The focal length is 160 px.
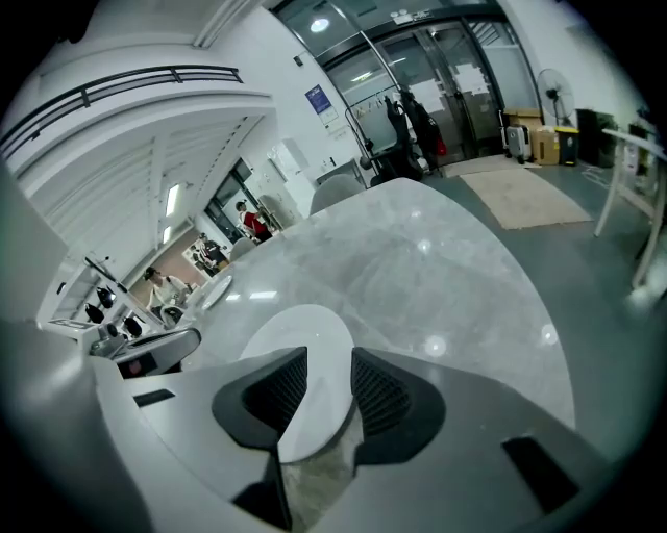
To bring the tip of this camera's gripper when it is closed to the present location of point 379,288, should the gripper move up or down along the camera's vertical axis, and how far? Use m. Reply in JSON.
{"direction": "up", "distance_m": 0.035}

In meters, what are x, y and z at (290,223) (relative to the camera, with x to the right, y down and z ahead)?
(-0.866, -1.066, 3.346)

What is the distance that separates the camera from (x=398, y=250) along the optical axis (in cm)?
18.3

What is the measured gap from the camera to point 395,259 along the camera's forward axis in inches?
6.86

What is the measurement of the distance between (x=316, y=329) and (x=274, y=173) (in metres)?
3.310

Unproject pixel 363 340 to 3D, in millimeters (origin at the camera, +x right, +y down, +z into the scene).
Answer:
(29, 59, 126)

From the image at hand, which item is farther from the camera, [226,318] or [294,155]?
[294,155]

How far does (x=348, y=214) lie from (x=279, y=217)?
10.855 feet

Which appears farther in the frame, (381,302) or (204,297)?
(204,297)

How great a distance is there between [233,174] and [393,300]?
5097 mm

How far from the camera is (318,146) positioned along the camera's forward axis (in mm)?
2408

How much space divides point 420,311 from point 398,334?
0.086 feet

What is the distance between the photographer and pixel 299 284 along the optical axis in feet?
0.802

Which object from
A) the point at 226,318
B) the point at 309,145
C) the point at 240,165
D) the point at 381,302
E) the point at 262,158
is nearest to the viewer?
the point at 381,302

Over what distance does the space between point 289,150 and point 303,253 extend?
299.5 centimetres

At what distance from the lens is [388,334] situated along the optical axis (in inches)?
4.65

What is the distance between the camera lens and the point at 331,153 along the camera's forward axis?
244.1 cm

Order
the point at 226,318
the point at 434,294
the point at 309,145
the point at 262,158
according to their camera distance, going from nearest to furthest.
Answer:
the point at 434,294, the point at 226,318, the point at 309,145, the point at 262,158

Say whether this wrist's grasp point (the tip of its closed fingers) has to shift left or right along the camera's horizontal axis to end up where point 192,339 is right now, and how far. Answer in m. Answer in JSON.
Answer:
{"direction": "left", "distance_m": 0.149}

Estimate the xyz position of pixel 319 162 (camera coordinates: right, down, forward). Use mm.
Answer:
(-188, -2053, 2626)

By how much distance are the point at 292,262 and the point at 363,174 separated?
9.416 feet

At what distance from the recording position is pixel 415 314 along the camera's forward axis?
0.117 m

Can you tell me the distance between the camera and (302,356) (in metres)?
0.095

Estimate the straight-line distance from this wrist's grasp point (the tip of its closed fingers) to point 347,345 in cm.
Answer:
2.8

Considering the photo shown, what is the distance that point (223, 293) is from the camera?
453mm

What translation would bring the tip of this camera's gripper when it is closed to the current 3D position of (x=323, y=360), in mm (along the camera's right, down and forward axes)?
(2, 24, 19)

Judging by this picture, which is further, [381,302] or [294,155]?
[294,155]
